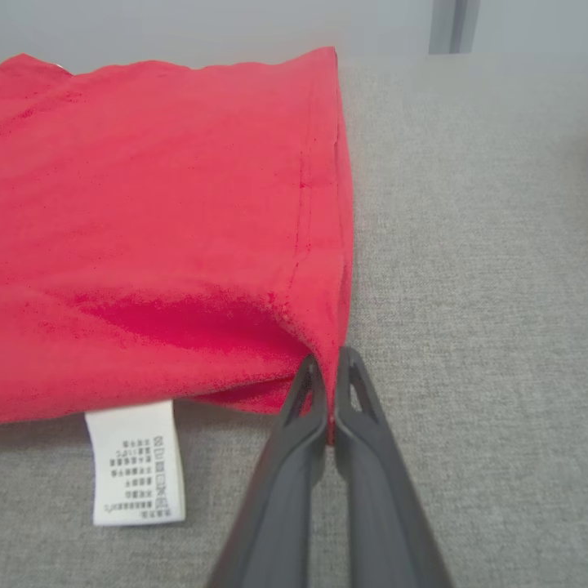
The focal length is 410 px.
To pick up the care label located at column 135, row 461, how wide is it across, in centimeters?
about 2.4 centimeters
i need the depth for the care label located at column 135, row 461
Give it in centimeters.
about 10.5 centimeters
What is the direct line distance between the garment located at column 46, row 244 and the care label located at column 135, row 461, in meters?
about 0.113 meters
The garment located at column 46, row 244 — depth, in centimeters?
about 16.5 centimeters
